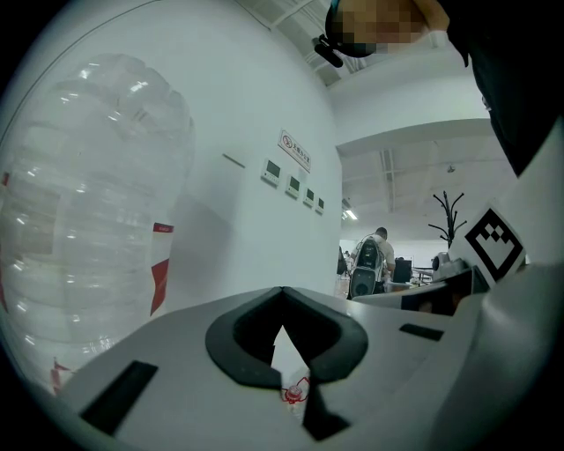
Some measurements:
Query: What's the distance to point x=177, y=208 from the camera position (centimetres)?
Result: 27.4
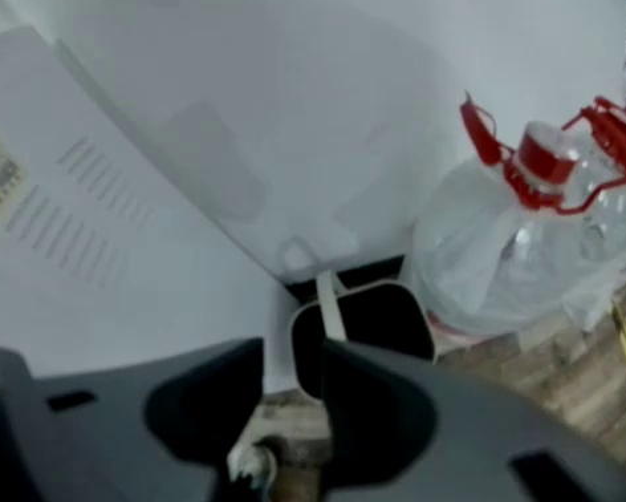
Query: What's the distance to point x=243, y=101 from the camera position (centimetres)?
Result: 18.4
